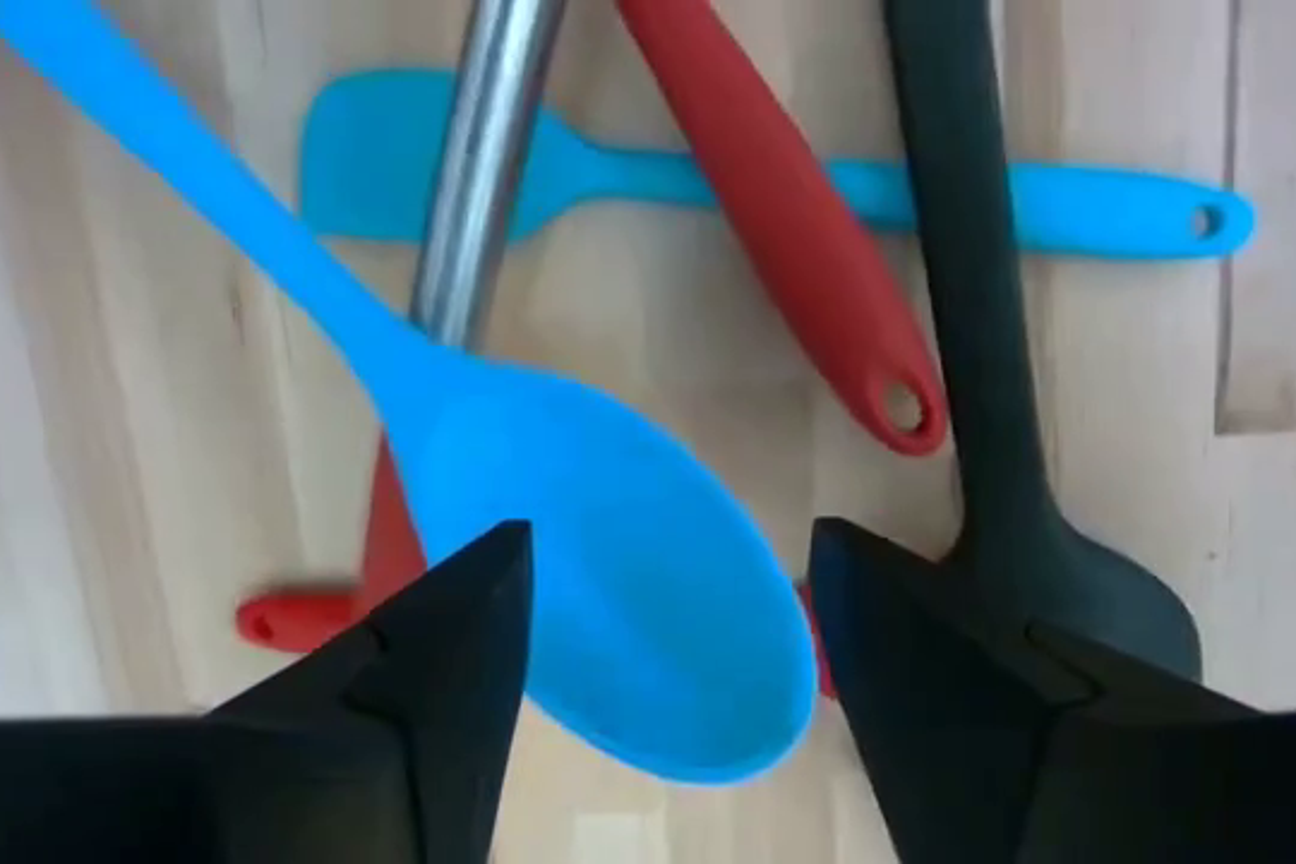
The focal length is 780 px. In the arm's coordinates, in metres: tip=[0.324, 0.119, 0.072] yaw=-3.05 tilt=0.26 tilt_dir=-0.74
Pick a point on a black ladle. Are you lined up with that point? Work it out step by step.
Black ladle: pixel (1004, 411)
Spot straight below the gripper: (721, 452)
Error right in the image ≈ 0.060 m
Error up in the image ≈ 0.014 m
Image right, in the arm's axes = (cos(yaw), sin(yaw)) = (cos(-3.05), sin(-3.05)) = (-0.996, -0.091)
Image up, in the arm's axes = (-sin(yaw), cos(yaw)) = (0.091, -0.996)
Move = error right × image right + error up × image up = 0.060 × (-0.996, -0.091) + 0.014 × (0.091, -0.996) = (-0.058, -0.019) m
New position = tip + move = (0.324, 0.119) + (-0.058, -0.019) = (0.266, 0.100) m
Length of the move = √((-0.058)² + (-0.019)²) = 0.061 m
Lined up (within 0.02 m)? 0.061 ≥ 0.02, so no
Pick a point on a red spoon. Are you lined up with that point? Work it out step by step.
Red spoon: pixel (776, 217)
Spot straight below the gripper: (721, 452)
Error right in the image ≈ 0.010 m
Error up in the image ≈ 0.053 m
Image right, in the arm's axes = (cos(yaw), sin(yaw)) = (cos(-3.05), sin(-3.05)) = (-0.996, -0.091)
Image up, in the arm's axes = (-sin(yaw), cos(yaw)) = (0.091, -0.996)
Move = error right × image right + error up × image up = 0.010 × (-0.996, -0.091) + 0.053 × (0.091, -0.996) = (-0.005, -0.054) m
New position = tip + move = (0.324, 0.119) + (-0.005, -0.054) = (0.319, 0.065) m
Length of the move = √((-0.005)² + (-0.054)²) = 0.054 m
Lined up (within 0.02 m)? 0.054 ≥ 0.02, so no
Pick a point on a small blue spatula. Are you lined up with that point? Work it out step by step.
Small blue spatula: pixel (1052, 205)
Spot straight below the gripper: (721, 452)
Error right in the image ≈ 0.066 m
Error up in the image ≈ 0.056 m
Image right, in the arm's axes = (cos(yaw), sin(yaw)) = (cos(-3.05), sin(-3.05)) = (-0.996, -0.091)
Image up, in the arm's axes = (-sin(yaw), cos(yaw)) = (0.091, -0.996)
Move = error right × image right + error up × image up = 0.066 × (-0.996, -0.091) + 0.056 × (0.091, -0.996) = (-0.061, -0.062) m
New position = tip + move = (0.324, 0.119) + (-0.061, -0.062) = (0.263, 0.057) m
Length of the move = √((-0.061)² + (-0.062)²) = 0.087 m
Lined up (within 0.02 m)? 0.087 ≥ 0.02, so no
